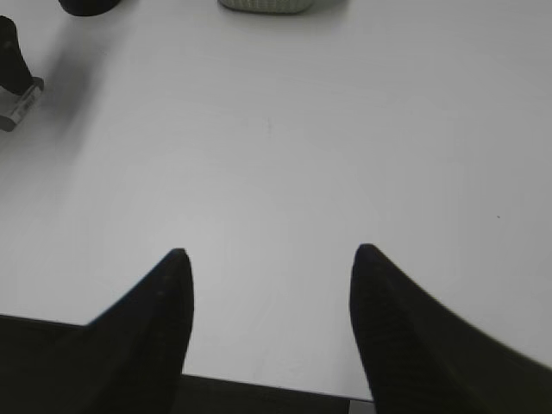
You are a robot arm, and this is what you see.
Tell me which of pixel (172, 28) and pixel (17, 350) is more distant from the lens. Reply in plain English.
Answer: Comparing pixel (172, 28) with pixel (17, 350), the object at greater depth is pixel (172, 28).
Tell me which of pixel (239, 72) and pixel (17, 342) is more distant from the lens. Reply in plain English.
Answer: Comparing pixel (239, 72) with pixel (17, 342), the object at greater depth is pixel (239, 72).
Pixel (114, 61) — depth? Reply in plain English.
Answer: In this image, the depth of pixel (114, 61) is roughly 0.465 m.
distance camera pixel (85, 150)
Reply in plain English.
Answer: Seen from the camera, pixel (85, 150) lies at a depth of 0.409 m.
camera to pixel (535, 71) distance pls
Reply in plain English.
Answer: In this image, the depth of pixel (535, 71) is roughly 0.443 m.
